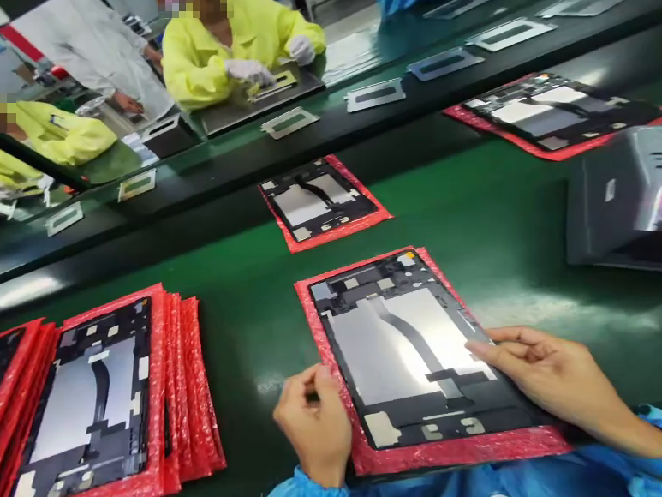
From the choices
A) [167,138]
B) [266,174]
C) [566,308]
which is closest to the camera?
[566,308]

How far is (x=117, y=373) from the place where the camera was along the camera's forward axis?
10.90 inches

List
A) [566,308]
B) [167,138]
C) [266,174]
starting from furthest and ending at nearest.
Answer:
[167,138] → [266,174] → [566,308]

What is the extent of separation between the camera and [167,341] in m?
0.314

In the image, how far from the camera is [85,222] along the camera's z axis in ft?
2.757

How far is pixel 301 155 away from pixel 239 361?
22.98 inches

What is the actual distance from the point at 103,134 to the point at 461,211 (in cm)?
122.1

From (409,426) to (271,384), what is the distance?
0.185 m

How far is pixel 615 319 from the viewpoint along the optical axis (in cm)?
32.6

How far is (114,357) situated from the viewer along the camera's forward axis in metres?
0.293

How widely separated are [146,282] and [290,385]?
40.1 centimetres

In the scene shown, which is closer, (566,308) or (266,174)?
(566,308)

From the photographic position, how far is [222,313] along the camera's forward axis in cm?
40.9

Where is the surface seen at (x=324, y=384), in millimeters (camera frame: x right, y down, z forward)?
(-7, 192, 275)

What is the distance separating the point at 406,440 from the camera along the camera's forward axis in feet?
0.828

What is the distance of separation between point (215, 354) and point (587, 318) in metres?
0.469

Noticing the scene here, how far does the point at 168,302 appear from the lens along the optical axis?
1.185ft

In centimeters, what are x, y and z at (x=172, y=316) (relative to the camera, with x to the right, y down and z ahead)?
(-22.9, 13.0, 35.2)

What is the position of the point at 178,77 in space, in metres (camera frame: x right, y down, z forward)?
(-0.473, -0.691, 0.817)

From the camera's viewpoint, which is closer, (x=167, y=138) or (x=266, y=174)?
(x=266, y=174)

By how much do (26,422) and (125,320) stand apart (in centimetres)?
18.9

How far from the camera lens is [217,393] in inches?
13.63
